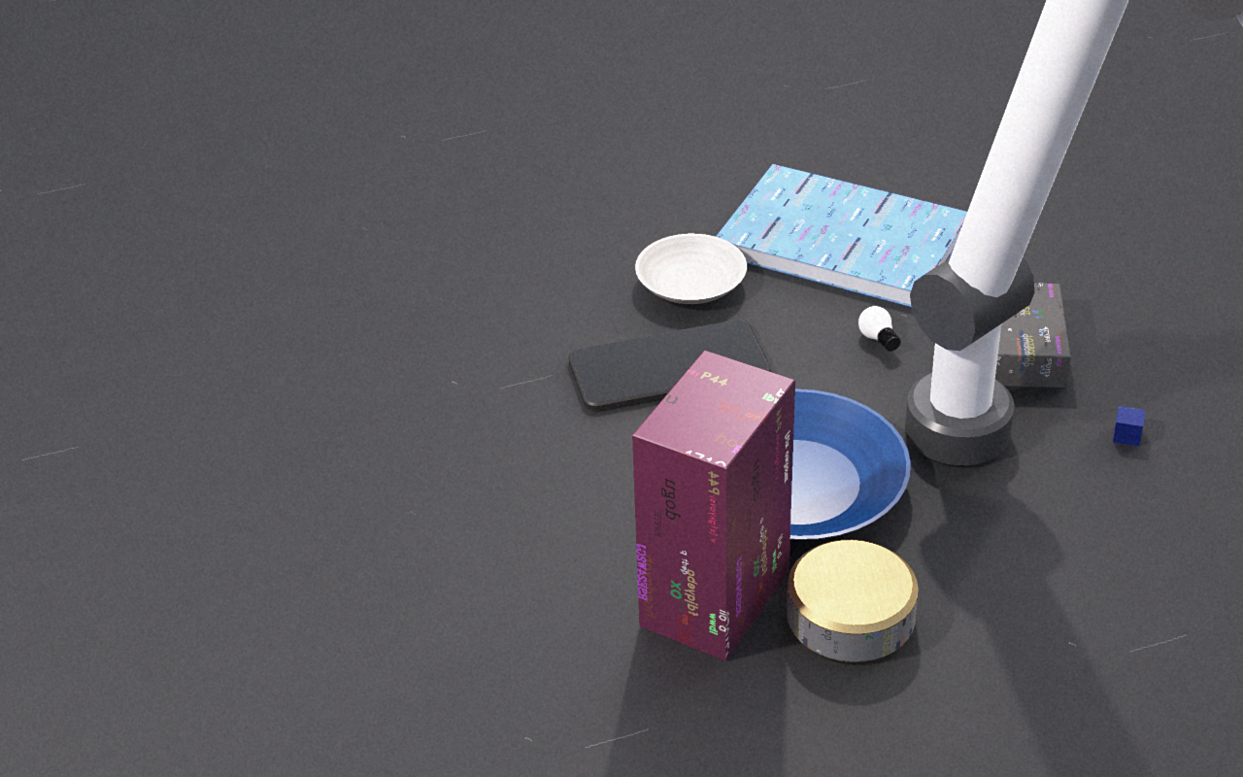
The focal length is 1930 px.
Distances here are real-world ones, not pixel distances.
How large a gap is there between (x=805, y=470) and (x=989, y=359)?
153mm

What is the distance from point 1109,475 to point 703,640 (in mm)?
338

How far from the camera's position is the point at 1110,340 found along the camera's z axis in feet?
4.930

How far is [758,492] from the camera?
121.6 cm

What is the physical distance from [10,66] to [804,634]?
41.68 inches

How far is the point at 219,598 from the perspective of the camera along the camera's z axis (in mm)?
1319

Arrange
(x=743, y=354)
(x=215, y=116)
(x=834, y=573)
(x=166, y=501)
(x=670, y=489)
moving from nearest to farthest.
(x=670, y=489), (x=834, y=573), (x=166, y=501), (x=743, y=354), (x=215, y=116)

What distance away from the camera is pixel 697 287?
1.565m

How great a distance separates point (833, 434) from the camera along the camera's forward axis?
1415mm

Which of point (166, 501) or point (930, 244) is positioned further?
point (930, 244)

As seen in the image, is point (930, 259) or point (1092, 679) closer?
point (1092, 679)

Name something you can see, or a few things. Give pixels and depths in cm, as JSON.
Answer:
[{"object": "phone", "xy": [656, 362], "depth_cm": 148.6}, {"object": "cube", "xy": [1128, 425], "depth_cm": 139.9}]

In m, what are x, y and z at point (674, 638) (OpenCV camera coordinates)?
(0.035, 0.165, 1.274)

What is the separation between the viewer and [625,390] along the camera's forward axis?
1.461 m

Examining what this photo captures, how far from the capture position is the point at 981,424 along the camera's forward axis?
1378 mm

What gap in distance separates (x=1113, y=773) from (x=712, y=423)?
32.5 centimetres

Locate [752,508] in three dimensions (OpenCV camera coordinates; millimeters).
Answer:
(82, 75, 1214)

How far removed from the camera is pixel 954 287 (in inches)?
51.32
